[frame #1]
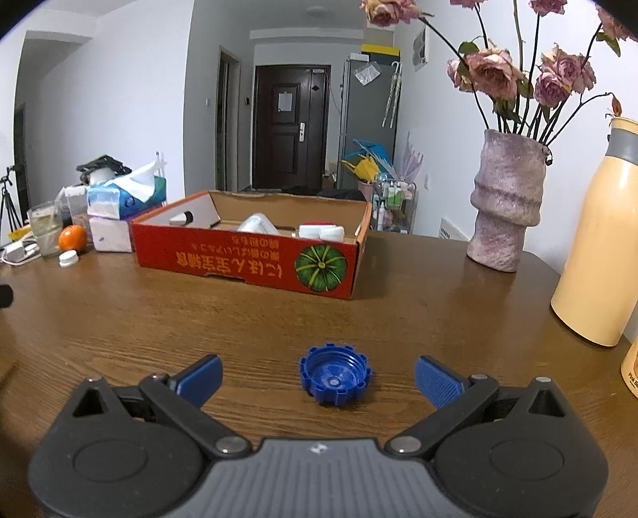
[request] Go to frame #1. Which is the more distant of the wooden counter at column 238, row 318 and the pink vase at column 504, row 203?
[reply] the pink vase
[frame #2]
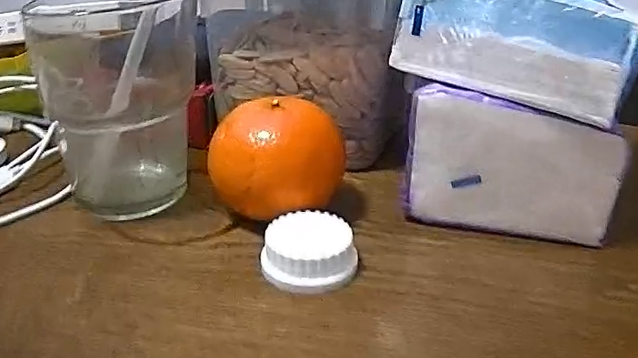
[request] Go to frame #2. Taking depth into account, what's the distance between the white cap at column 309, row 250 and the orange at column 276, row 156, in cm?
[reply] 4.9 centimeters
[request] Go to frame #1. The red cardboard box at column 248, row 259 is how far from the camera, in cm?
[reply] 34.9 centimeters
